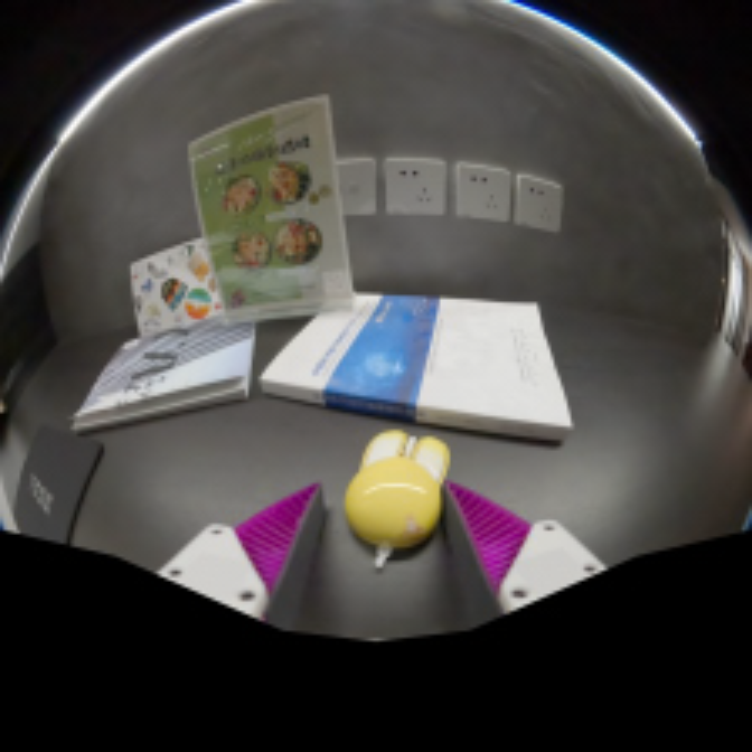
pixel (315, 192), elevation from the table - 18.6 cm.
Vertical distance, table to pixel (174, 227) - 18.0 cm.
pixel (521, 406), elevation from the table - 2.3 cm.
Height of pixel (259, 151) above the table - 26.0 cm.
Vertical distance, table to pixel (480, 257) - 8.1 cm.
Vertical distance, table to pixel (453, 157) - 24.2 cm.
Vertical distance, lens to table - 18.8 cm.
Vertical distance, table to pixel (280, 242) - 12.3 cm.
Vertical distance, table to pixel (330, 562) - 0.0 cm.
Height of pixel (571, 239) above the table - 13.7 cm.
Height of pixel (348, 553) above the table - 0.0 cm.
